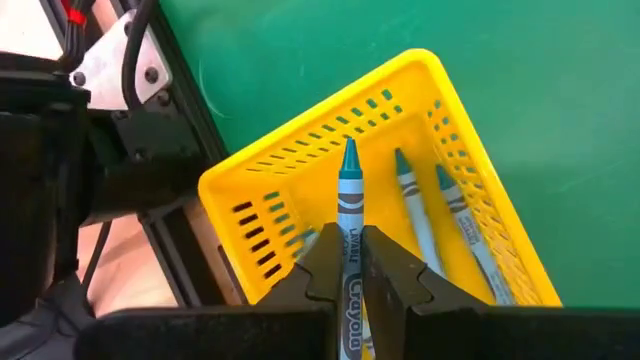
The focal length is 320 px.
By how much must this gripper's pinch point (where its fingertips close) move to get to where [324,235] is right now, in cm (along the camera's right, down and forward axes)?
(-1.0, -0.4, -1.5)

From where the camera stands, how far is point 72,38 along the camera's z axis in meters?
0.203

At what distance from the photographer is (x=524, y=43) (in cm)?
14.8

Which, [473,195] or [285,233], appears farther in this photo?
[285,233]

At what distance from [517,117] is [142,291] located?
27.7cm

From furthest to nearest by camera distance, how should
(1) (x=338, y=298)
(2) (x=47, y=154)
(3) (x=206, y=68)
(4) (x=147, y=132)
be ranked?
(3) (x=206, y=68)
(4) (x=147, y=132)
(2) (x=47, y=154)
(1) (x=338, y=298)

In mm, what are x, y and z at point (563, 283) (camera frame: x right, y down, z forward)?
(117, 49, 157)

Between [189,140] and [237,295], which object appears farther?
[237,295]

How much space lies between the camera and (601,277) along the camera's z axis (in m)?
0.151

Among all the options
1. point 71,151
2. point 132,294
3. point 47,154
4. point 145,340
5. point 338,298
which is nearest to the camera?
point 145,340

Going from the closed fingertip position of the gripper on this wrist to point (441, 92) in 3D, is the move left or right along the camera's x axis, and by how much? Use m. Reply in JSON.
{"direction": "right", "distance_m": 0.029}

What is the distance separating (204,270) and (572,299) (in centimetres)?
21.2

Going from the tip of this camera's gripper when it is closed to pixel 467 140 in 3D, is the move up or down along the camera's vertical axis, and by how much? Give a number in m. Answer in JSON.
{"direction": "up", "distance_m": 0.033}

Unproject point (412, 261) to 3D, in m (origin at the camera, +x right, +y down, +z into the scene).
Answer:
(0.021, 0.019, 0.077)

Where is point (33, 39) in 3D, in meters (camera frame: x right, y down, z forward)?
(-0.222, -0.110, 0.247)

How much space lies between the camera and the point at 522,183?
0.156m

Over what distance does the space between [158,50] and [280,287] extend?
0.593ft

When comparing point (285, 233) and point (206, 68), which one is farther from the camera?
point (206, 68)

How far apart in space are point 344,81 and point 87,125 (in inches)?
4.86

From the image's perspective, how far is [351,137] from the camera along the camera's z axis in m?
0.165

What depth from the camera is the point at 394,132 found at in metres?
0.169

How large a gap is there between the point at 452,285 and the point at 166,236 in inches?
7.65

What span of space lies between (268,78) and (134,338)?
0.575ft

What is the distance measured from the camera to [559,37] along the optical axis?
143 millimetres

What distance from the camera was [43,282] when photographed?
0.114m

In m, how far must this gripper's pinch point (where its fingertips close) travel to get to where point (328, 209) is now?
0.077

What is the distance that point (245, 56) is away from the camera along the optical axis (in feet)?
0.637
